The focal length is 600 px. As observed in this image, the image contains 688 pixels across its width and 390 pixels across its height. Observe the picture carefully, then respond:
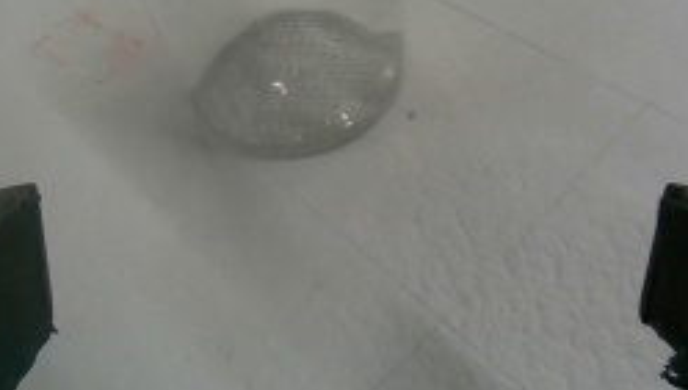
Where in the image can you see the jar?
(285, 31)

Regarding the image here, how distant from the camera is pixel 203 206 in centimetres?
18.3

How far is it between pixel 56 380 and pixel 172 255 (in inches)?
1.79

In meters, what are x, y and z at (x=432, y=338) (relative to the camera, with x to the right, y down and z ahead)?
(0.022, 0.036, 0.155)

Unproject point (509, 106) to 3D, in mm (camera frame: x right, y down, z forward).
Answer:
(51, -28, 191)

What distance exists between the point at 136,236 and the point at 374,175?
0.075 metres

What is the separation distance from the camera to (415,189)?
0.178m

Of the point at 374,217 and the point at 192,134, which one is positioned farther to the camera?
the point at 192,134

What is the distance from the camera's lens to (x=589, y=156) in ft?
0.586

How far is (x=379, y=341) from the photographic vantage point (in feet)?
0.512

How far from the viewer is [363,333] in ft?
0.517

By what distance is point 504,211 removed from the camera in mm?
172

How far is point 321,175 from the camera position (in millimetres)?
185

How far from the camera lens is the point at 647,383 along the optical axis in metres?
0.146

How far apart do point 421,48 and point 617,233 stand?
0.087 meters

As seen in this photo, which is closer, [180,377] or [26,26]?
[180,377]

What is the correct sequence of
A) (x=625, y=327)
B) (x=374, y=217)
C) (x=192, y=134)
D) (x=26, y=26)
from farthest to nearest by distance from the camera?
(x=26, y=26)
(x=192, y=134)
(x=374, y=217)
(x=625, y=327)

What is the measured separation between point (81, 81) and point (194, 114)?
0.173 ft
